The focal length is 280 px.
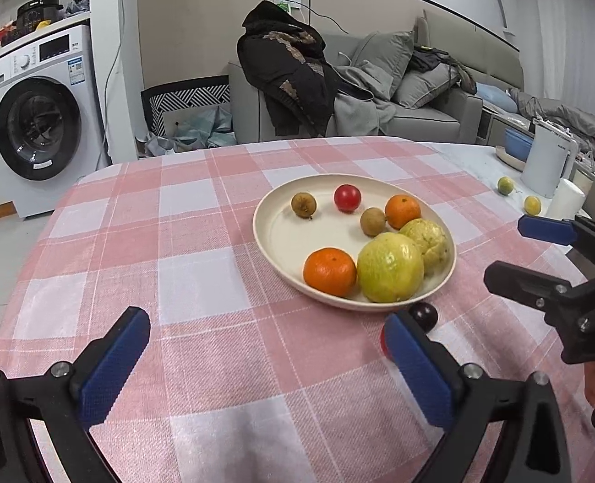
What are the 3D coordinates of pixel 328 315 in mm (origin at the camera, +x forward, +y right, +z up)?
(210, 24, -57)

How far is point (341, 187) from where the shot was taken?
1.002 ft

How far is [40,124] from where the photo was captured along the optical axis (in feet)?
2.775

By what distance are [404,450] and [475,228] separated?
28.8 cm

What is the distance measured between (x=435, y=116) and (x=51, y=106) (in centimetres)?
193.7

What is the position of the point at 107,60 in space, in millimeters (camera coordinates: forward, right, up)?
(754, -741, 728)

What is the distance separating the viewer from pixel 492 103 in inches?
58.39

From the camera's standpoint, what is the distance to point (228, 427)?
0.137 metres

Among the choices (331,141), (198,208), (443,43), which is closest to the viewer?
(198,208)

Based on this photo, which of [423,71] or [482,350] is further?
[423,71]

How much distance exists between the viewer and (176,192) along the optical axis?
33.5 centimetres

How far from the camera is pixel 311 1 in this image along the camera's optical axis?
1.279 m

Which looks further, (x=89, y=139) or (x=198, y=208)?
(x=89, y=139)

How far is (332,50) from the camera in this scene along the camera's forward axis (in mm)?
1460

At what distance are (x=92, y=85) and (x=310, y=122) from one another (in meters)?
0.919

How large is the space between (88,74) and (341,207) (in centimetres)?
116.2

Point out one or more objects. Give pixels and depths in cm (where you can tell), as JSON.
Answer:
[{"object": "cream plate", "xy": [274, 234], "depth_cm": 27.1}, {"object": "white kettle", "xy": [547, 161]}]

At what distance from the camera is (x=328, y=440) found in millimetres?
136
